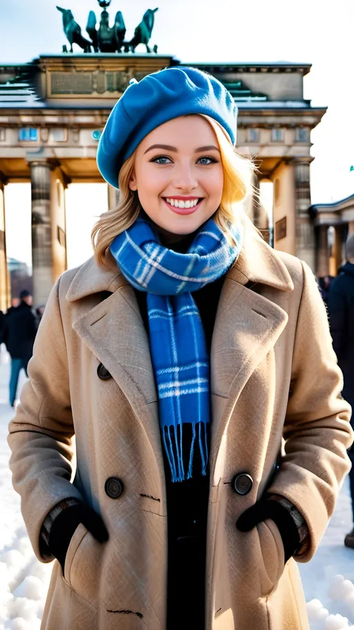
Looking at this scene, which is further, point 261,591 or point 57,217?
point 57,217

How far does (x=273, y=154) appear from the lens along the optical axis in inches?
940

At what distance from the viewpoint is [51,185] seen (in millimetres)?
24016

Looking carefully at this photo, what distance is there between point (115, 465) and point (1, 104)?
80.2 ft

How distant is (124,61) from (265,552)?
24689mm

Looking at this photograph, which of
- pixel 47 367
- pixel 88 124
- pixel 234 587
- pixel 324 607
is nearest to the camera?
pixel 234 587

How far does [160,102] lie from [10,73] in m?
25.9

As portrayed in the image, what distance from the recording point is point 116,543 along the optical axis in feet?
4.92

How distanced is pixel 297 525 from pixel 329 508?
0.17 m

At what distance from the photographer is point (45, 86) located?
77.7 ft

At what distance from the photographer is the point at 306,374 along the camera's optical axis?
1679 millimetres

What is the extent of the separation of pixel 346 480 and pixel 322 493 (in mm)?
4243

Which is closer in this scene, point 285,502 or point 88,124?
point 285,502

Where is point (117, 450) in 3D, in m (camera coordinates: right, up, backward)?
(-0.16, -0.36, -1.54)

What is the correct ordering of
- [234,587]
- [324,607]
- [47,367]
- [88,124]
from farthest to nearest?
[88,124] > [324,607] > [47,367] > [234,587]

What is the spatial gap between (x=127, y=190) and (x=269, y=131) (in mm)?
23514

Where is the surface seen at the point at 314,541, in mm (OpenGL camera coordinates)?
(374, -614, -1542)

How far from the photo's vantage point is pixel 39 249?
76.0 feet

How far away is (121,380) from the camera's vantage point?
1.51 metres

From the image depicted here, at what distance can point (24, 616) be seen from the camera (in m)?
3.00

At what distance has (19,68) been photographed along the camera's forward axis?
24156 millimetres

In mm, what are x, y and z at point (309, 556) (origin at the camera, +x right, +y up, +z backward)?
(362, -661, -1557)

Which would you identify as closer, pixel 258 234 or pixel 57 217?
pixel 258 234
